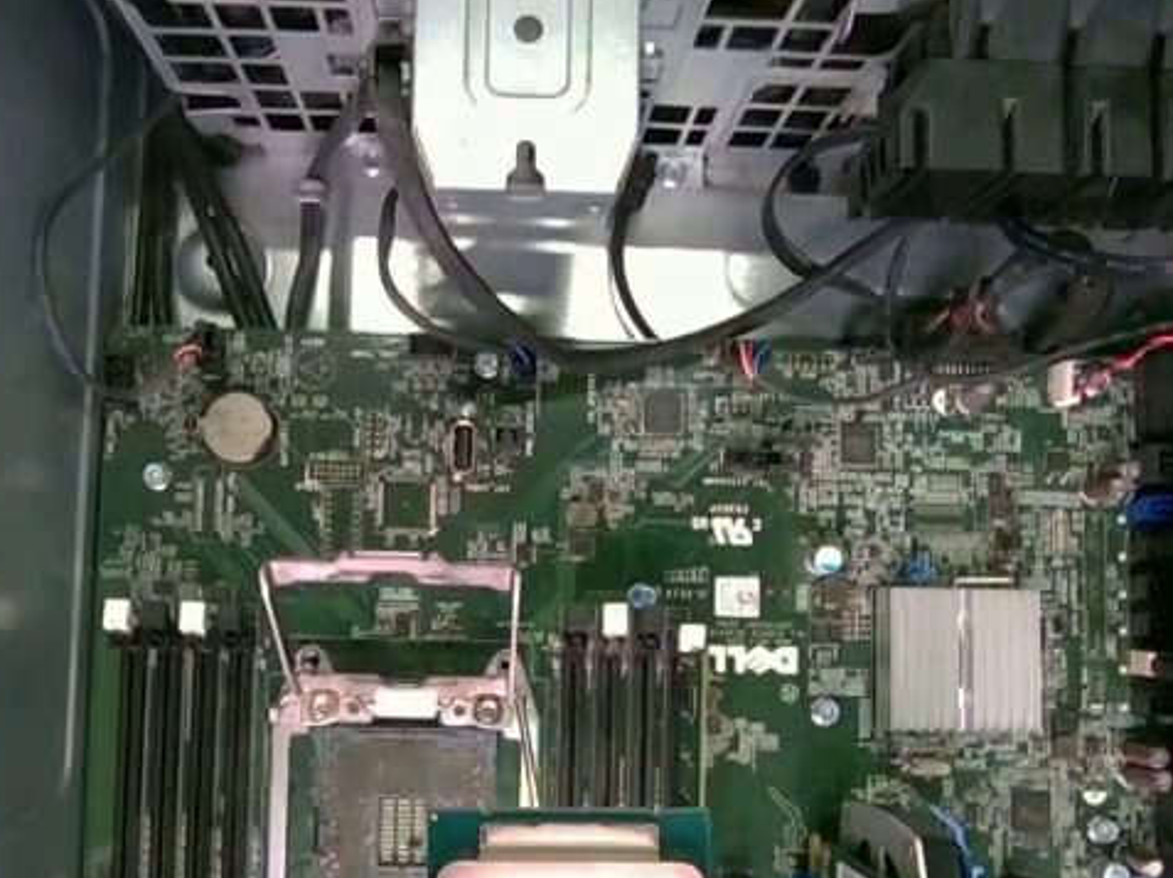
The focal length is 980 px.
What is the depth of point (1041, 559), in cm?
28.7
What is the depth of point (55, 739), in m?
0.262
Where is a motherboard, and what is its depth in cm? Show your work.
Pixel: (640, 606)
Edge pixels: (92, 681), (1129, 723)
Span in pixels = sqrt((1129 - 92)^2 + (723 - 681)^2) = 1038 px
Physical span ≈ 30.1 cm
Depth = focal length * physical span / span in pixels = 980 * 30.1 / 1038 = 28.4 cm
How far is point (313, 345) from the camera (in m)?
0.286
